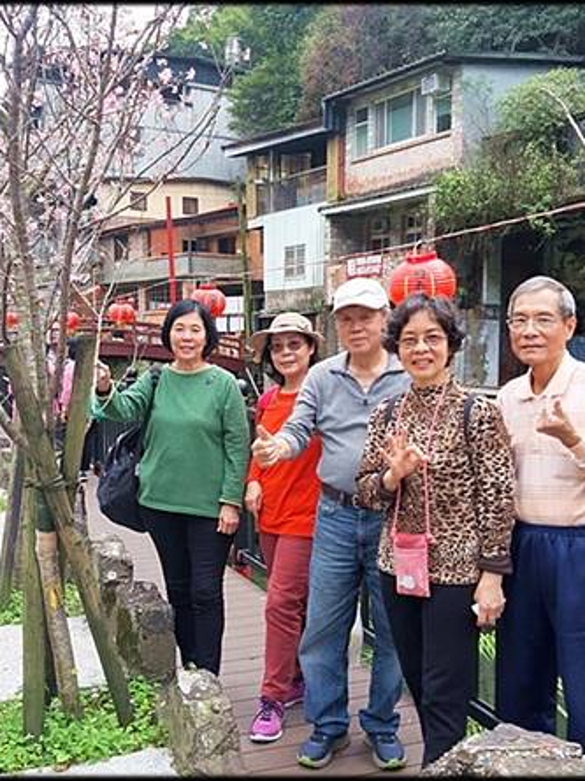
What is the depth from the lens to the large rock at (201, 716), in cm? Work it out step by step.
Edge pixels: (184, 669), (211, 775)
Physical size across the view: about 33.8 cm
Size in pixels = sqrt((211 - 184)^2 + (775 - 669)^2) = 109 px
Focal length: about 870 px
Distance = focal length * physical size / size in pixels = 870 * 33.8 / 109 = 269.8 cm
